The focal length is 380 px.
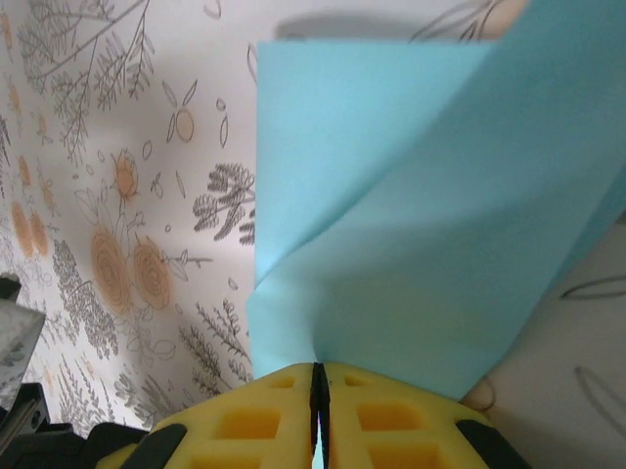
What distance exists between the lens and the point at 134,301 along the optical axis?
16.3cm

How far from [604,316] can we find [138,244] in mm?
146

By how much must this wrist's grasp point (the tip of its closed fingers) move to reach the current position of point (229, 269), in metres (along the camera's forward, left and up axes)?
(0.019, 0.027, 0.025)

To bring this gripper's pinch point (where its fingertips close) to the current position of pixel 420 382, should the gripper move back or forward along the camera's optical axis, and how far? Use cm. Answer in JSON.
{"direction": "back", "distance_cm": 1.8}

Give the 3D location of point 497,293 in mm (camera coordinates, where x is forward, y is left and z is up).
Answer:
(63, -30, -10)

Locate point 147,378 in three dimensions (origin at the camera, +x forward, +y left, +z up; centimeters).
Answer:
(17.2, 7.7, -6.6)

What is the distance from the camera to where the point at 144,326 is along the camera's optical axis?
16.2 cm

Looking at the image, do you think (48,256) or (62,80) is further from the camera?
(48,256)

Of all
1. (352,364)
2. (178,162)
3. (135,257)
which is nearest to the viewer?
(352,364)

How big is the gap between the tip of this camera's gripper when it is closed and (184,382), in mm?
79

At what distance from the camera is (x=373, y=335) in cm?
7.9

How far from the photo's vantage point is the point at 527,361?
0.206 ft

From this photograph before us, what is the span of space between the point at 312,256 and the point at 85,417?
0.874ft

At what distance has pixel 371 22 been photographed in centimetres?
6.8

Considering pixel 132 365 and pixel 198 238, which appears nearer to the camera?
pixel 198 238

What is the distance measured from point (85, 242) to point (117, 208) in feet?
0.162

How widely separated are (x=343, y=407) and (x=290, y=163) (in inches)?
2.00

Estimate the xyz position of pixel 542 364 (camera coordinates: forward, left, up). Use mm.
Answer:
(61, -37, -21)

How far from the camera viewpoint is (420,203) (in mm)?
65

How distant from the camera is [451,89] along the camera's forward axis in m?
0.060

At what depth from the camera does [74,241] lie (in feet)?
0.651

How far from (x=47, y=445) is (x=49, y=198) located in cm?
14.4

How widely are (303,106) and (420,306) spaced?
0.047 m

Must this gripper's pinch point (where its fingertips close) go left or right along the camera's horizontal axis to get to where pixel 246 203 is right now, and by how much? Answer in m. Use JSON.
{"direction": "left", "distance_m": 0.019}

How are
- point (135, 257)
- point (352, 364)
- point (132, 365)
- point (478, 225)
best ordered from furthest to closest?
1. point (132, 365)
2. point (135, 257)
3. point (352, 364)
4. point (478, 225)

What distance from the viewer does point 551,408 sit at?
62 millimetres

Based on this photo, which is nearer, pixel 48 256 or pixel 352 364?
pixel 352 364
